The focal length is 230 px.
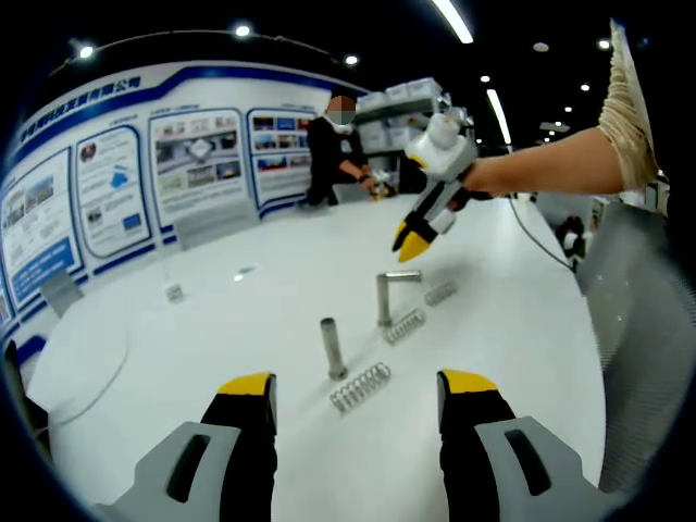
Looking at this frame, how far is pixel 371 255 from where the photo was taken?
18.55 inches

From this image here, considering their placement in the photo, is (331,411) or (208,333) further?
(208,333)

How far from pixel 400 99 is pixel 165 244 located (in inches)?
106.87

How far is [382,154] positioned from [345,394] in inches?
117.55

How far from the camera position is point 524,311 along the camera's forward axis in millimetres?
221

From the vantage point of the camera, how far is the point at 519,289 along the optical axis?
0.877 ft

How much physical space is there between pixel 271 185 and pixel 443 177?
7.744 ft

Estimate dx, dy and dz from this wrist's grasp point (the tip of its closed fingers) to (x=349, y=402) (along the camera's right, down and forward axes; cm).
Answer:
(-0.5, 4.6, 4.0)

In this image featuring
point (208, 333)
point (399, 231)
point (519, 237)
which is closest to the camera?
point (208, 333)

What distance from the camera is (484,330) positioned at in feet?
0.689

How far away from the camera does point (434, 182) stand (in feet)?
0.999

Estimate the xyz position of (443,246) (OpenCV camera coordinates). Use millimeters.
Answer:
(200, -45, 478)

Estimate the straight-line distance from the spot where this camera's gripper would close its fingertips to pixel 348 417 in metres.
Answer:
0.059

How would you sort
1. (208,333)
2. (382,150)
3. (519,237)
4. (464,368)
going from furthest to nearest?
(382,150) > (519,237) > (208,333) > (464,368)

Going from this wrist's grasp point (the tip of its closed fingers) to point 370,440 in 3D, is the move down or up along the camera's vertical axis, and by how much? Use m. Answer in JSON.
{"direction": "down", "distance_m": 0.058}

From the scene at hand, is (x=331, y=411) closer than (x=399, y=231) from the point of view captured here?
Yes

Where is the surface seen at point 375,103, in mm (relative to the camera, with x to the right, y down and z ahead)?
(279, -1928, 2231)

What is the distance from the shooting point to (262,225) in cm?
104.3

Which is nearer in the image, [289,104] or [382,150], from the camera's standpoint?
[289,104]

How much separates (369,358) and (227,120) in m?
2.473

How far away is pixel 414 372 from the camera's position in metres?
0.178

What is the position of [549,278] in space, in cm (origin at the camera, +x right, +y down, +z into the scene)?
(32.7, 2.0, 27.8)

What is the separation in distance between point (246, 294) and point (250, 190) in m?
2.102

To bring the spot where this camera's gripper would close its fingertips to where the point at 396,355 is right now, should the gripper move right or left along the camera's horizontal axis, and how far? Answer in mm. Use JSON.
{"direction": "right", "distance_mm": 38}

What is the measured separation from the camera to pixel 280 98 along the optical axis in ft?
6.700

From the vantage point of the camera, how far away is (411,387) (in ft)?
0.535

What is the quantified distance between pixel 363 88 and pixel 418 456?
13.778 ft
